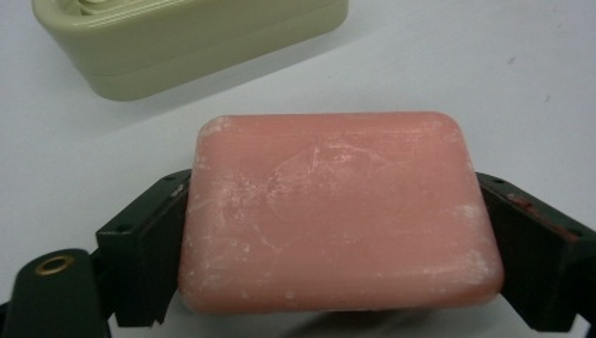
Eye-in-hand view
What's the depth to pixel (437, 216)?
A: 69 millimeters
B: 125 millimeters
C: 38 millimeters
A: 69 millimeters
What is the distance between the camera and pixel (450, 109)?
A: 122 millimeters
B: 197 millimeters
C: 75 millimeters
A: 122 millimeters
which one closer to camera, pixel (349, 199) or pixel (177, 155)?
A: pixel (349, 199)
B: pixel (177, 155)
A: pixel (349, 199)
So which is further, pixel (547, 85) or pixel (449, 171)?
A: pixel (449, 171)
B: pixel (547, 85)
B: pixel (547, 85)
how far is it pixel (541, 268) to pixel (450, 109)
A: 74 millimeters
B: 150 millimeters
A: 74 millimeters
How far off is pixel (541, 268) from whoever took this picture?
A: 63 millimeters
B: 40 millimeters
C: 102 millimeters
D: 25 millimeters
A: 63 millimeters
